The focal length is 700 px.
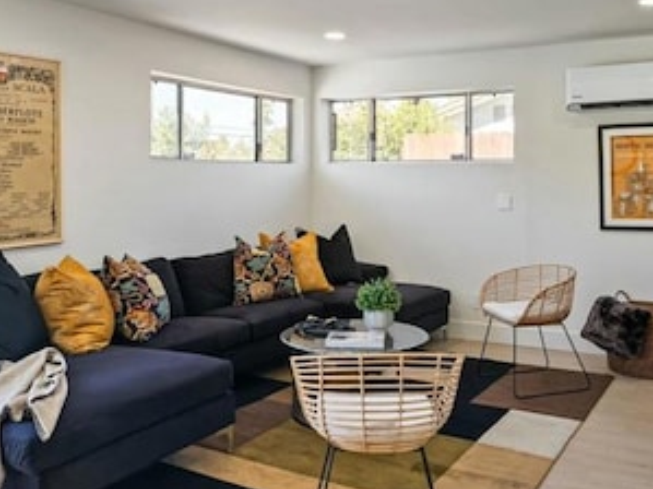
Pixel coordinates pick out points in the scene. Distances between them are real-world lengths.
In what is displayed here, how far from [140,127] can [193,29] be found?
819 millimetres

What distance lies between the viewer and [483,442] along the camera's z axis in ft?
12.1

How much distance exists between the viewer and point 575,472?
3.29 meters

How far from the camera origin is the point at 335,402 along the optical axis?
102 inches

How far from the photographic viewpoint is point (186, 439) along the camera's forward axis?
10.9 ft

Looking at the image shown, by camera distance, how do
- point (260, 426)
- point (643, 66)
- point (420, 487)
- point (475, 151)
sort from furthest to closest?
point (475, 151), point (643, 66), point (260, 426), point (420, 487)

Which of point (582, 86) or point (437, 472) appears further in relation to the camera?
point (582, 86)

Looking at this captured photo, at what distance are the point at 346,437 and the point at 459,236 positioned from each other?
12.0 ft

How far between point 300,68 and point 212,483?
416 cm

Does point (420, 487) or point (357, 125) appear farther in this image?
point (357, 125)

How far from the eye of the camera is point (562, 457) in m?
3.48

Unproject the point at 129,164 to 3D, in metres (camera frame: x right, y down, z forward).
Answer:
(-1.31, -0.55, 4.83)

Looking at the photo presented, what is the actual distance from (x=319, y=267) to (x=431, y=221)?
1.08 metres

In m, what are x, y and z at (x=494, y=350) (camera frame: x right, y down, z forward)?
(1.36, 0.84, 5.63)

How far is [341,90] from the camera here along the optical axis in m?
6.41

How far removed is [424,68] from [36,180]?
3.29 meters

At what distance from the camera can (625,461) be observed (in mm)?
3388

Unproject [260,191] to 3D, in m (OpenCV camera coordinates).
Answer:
(-0.55, -0.47, 6.08)

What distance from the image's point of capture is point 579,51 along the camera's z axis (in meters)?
5.27

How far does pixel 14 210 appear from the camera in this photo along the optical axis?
408 centimetres

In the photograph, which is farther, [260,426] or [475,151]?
[475,151]

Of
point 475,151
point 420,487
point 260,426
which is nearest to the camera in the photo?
point 420,487

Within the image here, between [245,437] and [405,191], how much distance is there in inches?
119
